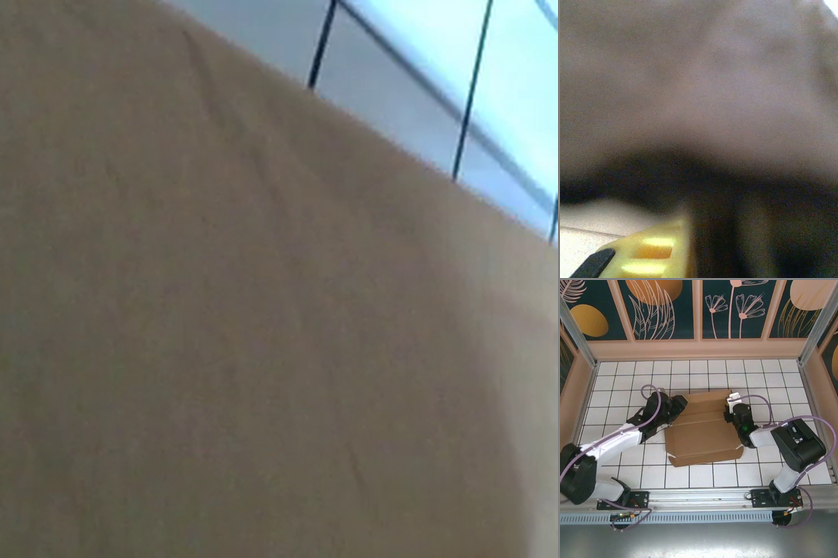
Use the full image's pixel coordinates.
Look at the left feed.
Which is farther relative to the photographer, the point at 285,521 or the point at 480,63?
the point at 480,63

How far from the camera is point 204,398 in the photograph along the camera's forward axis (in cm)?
7.6

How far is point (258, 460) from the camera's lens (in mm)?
79

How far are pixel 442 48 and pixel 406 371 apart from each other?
31.6 cm

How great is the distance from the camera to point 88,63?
0.239ft

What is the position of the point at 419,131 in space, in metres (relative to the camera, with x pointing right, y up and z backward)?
(0.061, 0.063, -0.375)

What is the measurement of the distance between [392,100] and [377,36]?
26 millimetres

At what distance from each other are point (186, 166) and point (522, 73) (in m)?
0.401

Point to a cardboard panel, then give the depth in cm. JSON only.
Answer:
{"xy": [124, 333], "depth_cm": 7.2}

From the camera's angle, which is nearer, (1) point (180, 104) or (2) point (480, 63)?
(1) point (180, 104)

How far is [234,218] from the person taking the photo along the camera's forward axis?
8.2 cm

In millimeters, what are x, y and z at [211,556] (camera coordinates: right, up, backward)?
(-5, -23, -74)

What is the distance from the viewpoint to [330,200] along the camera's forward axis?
0.092 m

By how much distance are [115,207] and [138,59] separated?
0.044ft

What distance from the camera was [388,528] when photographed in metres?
0.090

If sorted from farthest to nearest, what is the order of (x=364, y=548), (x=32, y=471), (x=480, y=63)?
(x=480, y=63)
(x=364, y=548)
(x=32, y=471)

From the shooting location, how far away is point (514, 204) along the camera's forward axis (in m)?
0.434

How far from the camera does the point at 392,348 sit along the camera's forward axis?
3.79 inches
